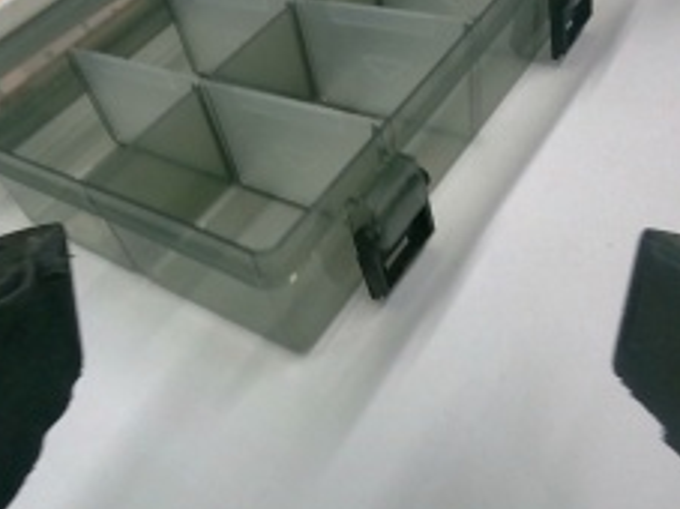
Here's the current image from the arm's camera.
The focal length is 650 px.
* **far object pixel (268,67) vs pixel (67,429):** Pixel (268,67).
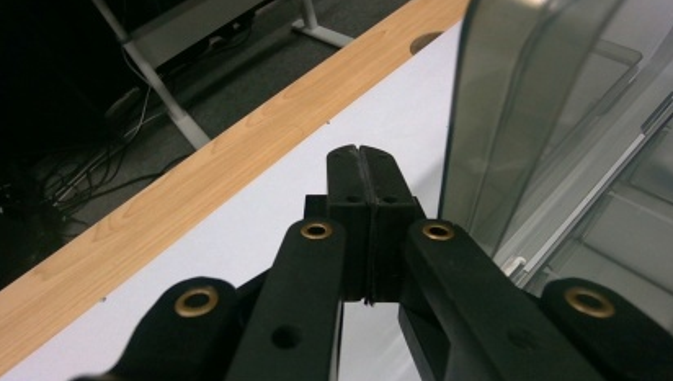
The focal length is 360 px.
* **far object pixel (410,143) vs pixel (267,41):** Pixel (267,41).
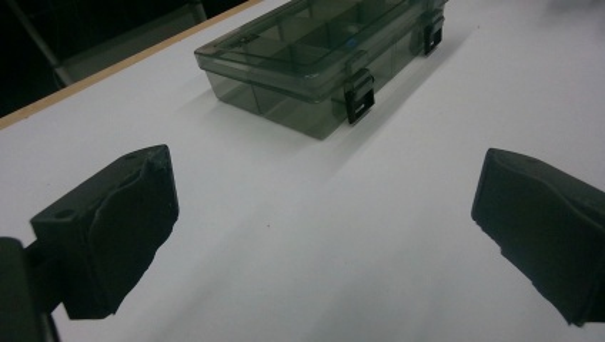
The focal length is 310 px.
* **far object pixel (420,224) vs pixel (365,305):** Pixel (420,224).
